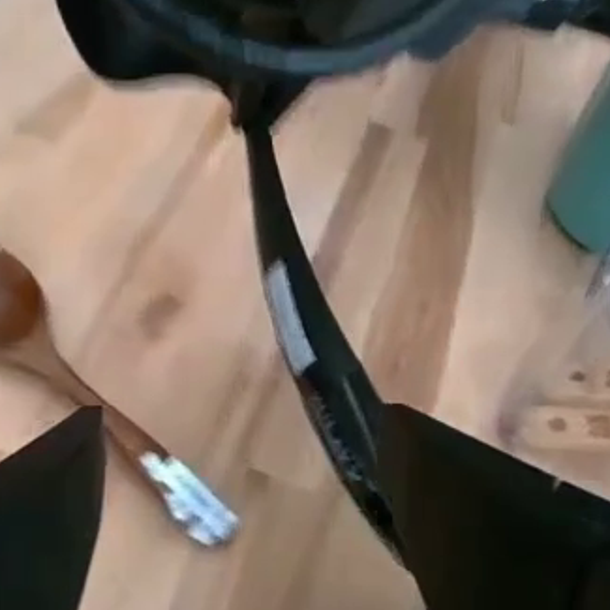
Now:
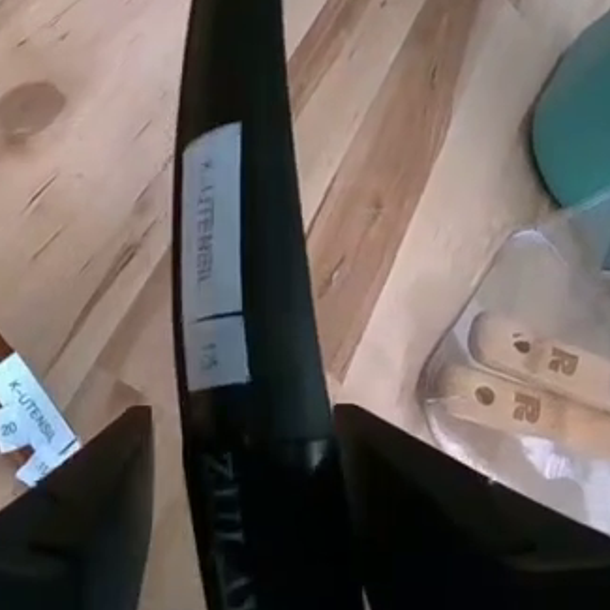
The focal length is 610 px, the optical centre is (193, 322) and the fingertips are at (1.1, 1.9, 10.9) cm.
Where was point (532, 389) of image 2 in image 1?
[602, 409]
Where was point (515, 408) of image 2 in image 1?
[588, 428]
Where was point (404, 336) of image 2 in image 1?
[474, 395]
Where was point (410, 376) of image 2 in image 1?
[487, 423]
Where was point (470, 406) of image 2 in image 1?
[546, 436]
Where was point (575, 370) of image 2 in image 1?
out of view
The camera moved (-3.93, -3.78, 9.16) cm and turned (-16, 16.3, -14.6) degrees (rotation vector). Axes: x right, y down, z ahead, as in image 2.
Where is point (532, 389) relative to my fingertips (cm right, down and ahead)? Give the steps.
Match in image 1: (602, 409)
Lens distortion: small
Without the rotation = (602, 409) rotated by (16, -16.3, 14.6) degrees = (373, 304)
Disparity in x = 373 − 532 = -159 px
Pixels from centre = 373 − 193 = 180 px
Depth = (focal length × move right − pixels from centre × move ahead) ÷ disparity = (610 × (-3.93) − 180 × 9.16) ÷ (-159) = (-2397.3 − 1648.8) ÷ (-159) = -4046.1 ÷ (-159) = 25.4 cm
Right of the camera = (x − centre x) × depth ÷ focal length = (532 − 193) × 25.4 ÷ 610 = 14.1 cm
Down from the camera = (y − centre y) × depth ÷ focal length = (389 − 322) × 25.4 ÷ 610 = 2.8 cm
From the fingertips = (right, down, depth) − fingertips = (14.1, 2.8, 25.4) − (1.1, 1.9, 10.9) = (13.0, 0.9, 14.5) cm
Between the fingers? no
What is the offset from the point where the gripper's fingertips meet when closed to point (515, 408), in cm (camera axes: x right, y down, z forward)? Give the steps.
Match in image 1: (588, 428)
Lens distortion: small
Without the rotation = (588, 428) rotated by (16, -16.3, 14.6) degrees = (357, 317)
Disparity in x = 357 − 515 = -158 px
Pixels from centre = 357 − 193 = 164 px
Depth = (focal length × move right − pixels from centre × move ahead) ÷ disparity = (610 × (-3.93) − 164 × 9.16) ÷ (-158) = (-2397.3 − 1502.24) ÷ (-158) = -3899.54 ÷ (-158) = 24.7 cm
Right of the camera = (x − centre x) × depth ÷ focal length = (515 − 193) × 24.7 ÷ 610 = 13.0 cm
Down from the camera = (y − centre y) × depth ÷ focal length = (408 − 322) × 24.7 ÷ 610 = 3.5 cm
From the fingertips = (right, down, depth) − fingertips = (13.0, 3.5, 24.7) − (1.1, 1.9, 10.9) = (11.9, 1.6, 13.8) cm
Between the fingers? no
